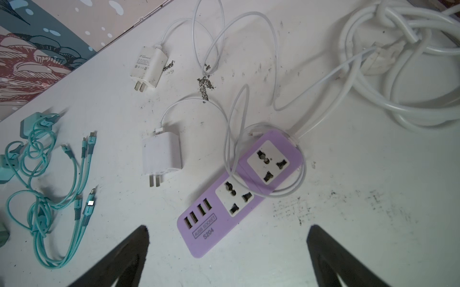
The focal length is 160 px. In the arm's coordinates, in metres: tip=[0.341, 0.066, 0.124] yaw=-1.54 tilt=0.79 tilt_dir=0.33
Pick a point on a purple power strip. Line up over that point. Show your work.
Purple power strip: pixel (238, 196)
Spot straight below the gripper: (250, 214)
Gap right in the picture ≈ -0.012 m
Gap up in the picture ≈ 0.016 m
Picture right, in the arm's axes = (cos(yaw), sin(yaw)) = (cos(-1.54), sin(-1.54)) = (0.031, -1.000)
Picture up, in the arm's axes = (-sin(yaw), cos(yaw)) = (1.000, 0.031)
Move = gap right × picture right + gap up × picture up = -0.012 × (0.031, -1.000) + 0.016 × (1.000, 0.031) = (0.016, 0.012) m
New position = tip + move = (0.341, 0.066) + (0.016, 0.012) = (0.357, 0.078) m
Distance to move = √(0.016² + 0.012²) = 0.02000 m
Lined up before moving (within 0.02 m)? 0.02000 ≥ 0.02, so no
